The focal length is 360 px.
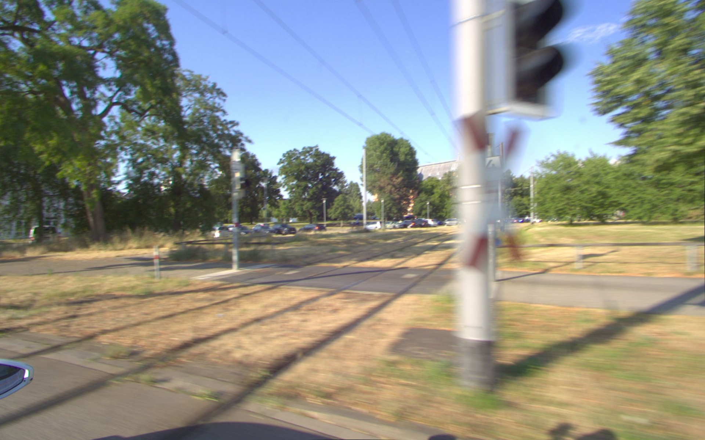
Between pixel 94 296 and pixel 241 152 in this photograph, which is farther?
pixel 241 152

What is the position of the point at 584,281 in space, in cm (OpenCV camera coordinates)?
(549, 125, 857)

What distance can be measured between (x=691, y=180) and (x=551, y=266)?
30149mm

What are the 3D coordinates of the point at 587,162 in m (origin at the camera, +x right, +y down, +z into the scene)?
(27.48, -7.28, 42.25)

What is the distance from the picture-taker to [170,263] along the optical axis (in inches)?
561

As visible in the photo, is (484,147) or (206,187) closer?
(484,147)

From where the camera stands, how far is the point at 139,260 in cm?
1548

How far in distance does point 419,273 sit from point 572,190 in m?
39.1

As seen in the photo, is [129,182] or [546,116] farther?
[129,182]

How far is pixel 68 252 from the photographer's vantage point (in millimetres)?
18392

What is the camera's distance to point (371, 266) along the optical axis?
42.0 feet

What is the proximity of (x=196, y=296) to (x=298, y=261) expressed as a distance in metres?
6.36

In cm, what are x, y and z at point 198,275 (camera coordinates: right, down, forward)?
(-466, 143, 1090)

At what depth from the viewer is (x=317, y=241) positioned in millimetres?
27547

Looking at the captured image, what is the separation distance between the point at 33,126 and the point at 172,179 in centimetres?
1673

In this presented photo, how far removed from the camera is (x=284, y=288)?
8.83 m

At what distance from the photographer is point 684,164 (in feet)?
31.7

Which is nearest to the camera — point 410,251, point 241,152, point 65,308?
point 65,308

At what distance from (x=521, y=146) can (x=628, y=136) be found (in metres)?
11.6

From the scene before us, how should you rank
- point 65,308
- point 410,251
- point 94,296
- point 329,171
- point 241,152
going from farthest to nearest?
point 329,171 → point 241,152 → point 410,251 → point 94,296 → point 65,308

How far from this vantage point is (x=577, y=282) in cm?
845

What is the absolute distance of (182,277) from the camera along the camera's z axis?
1057 centimetres

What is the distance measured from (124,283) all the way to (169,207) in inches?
701
